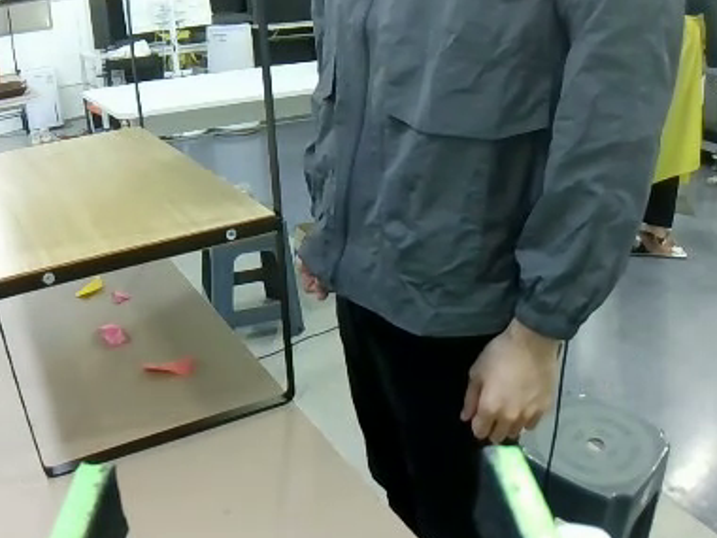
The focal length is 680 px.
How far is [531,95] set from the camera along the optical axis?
556 mm

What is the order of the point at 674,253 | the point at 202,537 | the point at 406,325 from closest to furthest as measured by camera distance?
the point at 202,537 → the point at 406,325 → the point at 674,253

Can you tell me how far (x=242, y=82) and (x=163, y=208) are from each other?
1.852 m

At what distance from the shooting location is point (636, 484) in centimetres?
106.3

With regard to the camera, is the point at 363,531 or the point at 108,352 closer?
the point at 363,531

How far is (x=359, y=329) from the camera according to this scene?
33.45 inches

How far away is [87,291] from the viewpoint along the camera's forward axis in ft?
2.423

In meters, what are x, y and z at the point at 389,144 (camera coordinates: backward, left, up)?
(-0.650, -0.031, 0.120)

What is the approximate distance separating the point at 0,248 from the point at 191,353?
0.229 meters

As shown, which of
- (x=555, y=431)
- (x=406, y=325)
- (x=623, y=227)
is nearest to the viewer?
(x=623, y=227)

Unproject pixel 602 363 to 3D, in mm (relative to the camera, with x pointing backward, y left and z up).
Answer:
(-2131, -810, -304)

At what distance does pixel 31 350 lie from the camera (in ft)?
2.033

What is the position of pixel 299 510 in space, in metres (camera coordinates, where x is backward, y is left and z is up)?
(-0.434, 0.037, -0.161)

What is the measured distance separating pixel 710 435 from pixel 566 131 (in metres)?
1.604

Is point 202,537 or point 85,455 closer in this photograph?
point 202,537

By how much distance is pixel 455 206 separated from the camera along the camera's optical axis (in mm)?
613

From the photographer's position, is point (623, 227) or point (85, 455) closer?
point (85, 455)

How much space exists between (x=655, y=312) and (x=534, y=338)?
211.6 cm

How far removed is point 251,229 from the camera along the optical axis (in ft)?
1.547

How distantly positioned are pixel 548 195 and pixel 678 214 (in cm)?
329.2

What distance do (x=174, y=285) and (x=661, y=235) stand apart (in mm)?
2691

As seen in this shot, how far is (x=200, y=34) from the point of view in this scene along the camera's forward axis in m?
5.634

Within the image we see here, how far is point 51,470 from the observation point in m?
0.456
